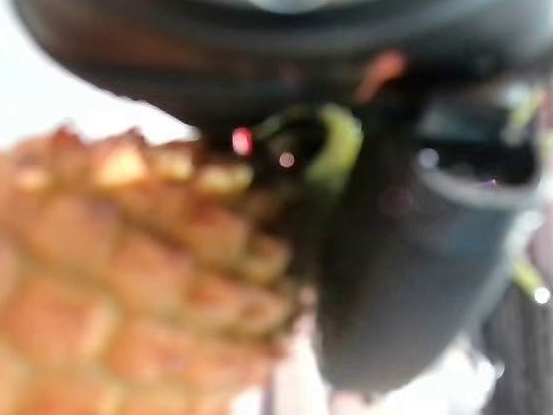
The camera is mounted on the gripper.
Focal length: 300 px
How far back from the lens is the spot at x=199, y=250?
0.070 meters
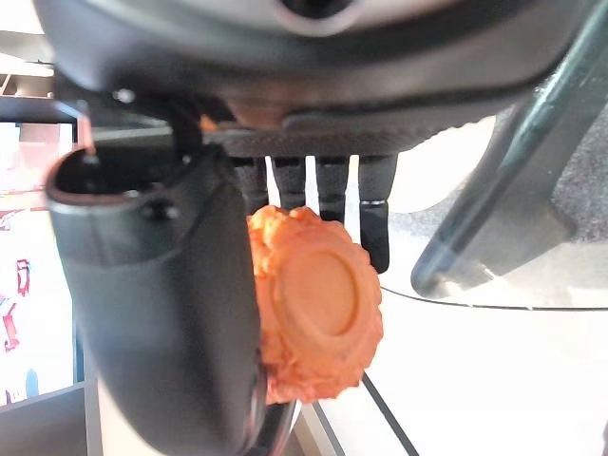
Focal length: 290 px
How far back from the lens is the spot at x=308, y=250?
0.108 meters
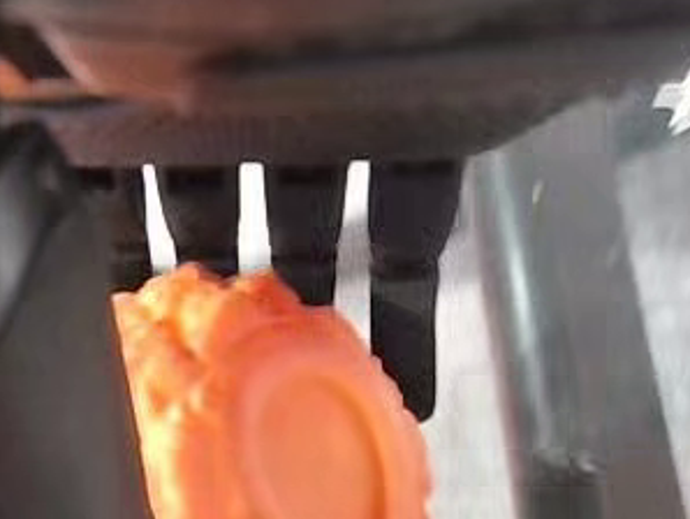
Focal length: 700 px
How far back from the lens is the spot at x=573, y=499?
0.226 meters
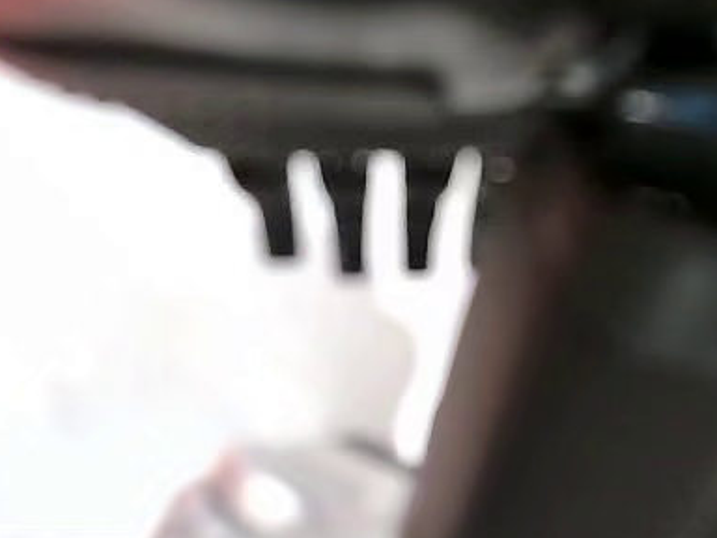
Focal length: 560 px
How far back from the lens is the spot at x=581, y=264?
0.049 meters
